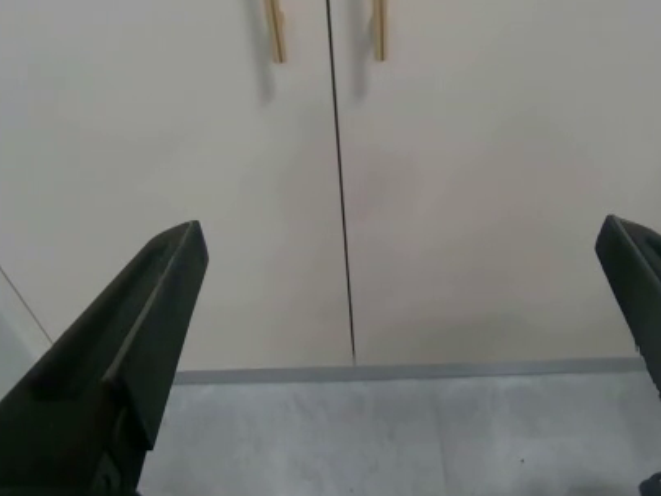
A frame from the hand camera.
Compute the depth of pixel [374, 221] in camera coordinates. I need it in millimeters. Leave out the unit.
538

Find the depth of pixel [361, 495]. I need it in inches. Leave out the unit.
26.1

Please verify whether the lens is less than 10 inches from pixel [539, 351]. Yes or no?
No.

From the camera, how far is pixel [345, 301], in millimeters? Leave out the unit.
618

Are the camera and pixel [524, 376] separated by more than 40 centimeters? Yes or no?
Yes.

